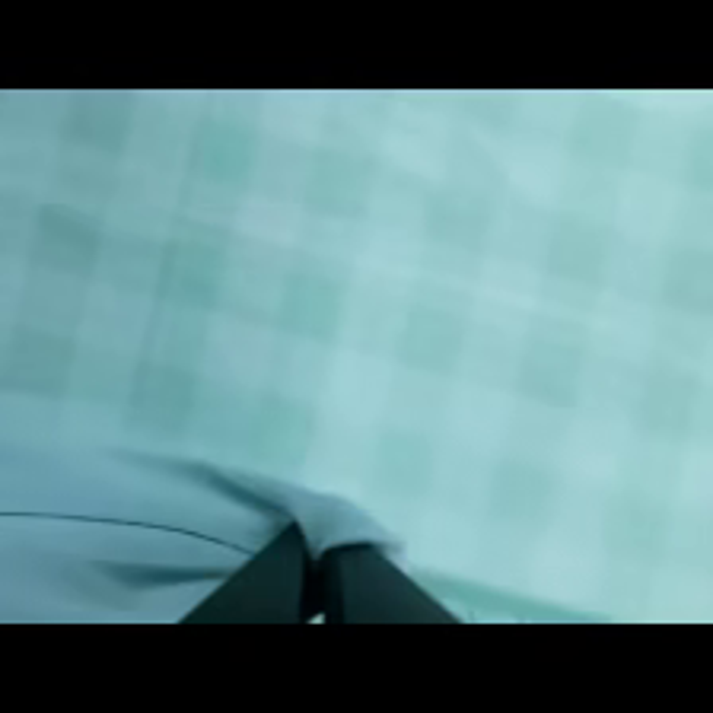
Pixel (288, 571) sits 16 centimeters from the camera.
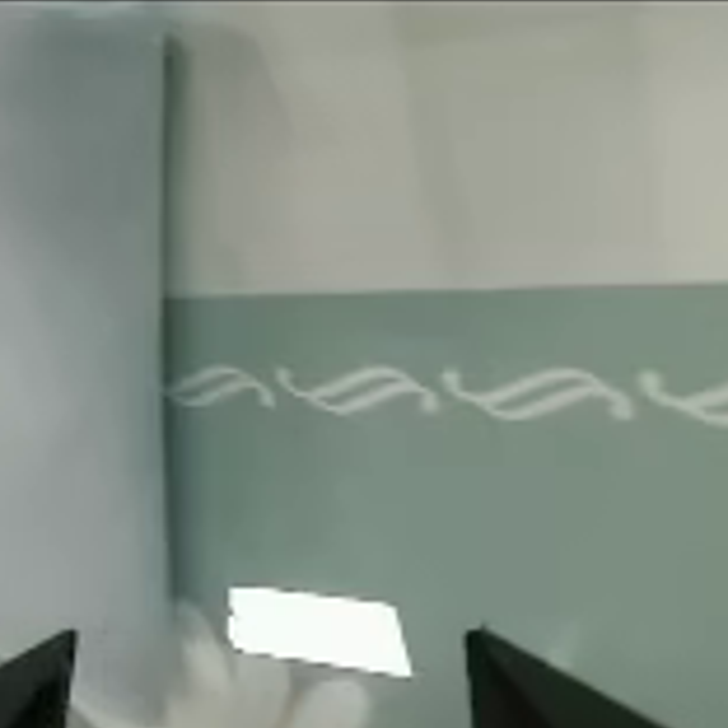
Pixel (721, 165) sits 18 centimeters from the camera.
